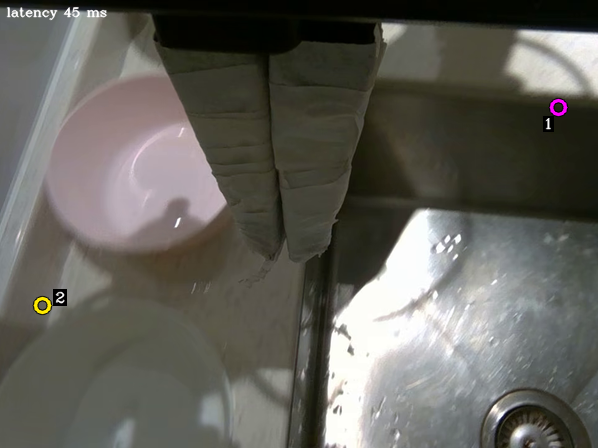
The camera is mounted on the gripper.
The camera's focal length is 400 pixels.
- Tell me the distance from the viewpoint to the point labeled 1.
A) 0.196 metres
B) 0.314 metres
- B
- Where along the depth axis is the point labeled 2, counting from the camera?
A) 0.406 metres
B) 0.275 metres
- B
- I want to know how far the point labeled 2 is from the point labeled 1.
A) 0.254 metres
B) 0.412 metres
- B
